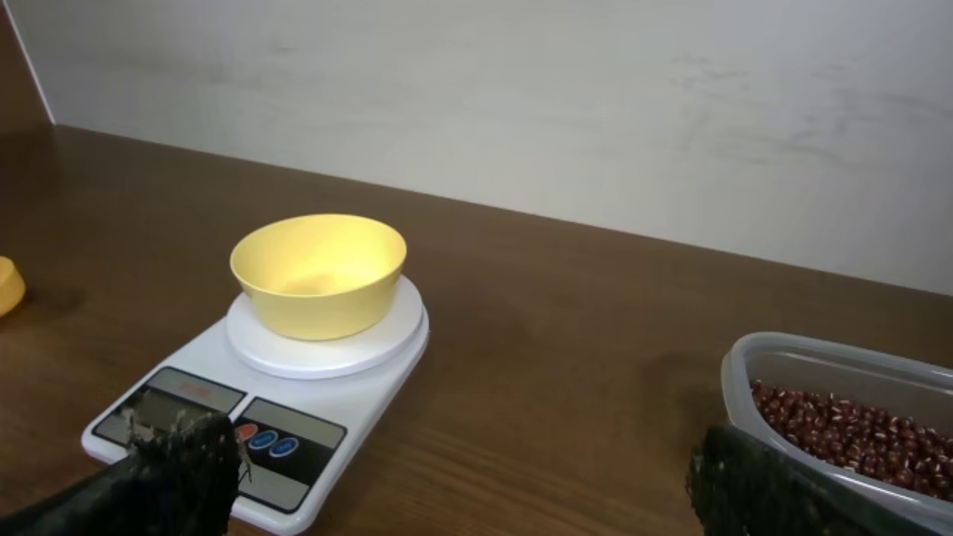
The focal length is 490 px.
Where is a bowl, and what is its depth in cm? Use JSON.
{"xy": [319, 262], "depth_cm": 39.4}
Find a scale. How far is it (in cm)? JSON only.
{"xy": [303, 393], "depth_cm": 30.6}
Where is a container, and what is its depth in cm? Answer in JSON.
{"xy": [801, 364], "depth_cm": 29.8}
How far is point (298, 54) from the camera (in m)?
0.652
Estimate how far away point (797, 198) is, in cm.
52.7
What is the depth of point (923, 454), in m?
0.271
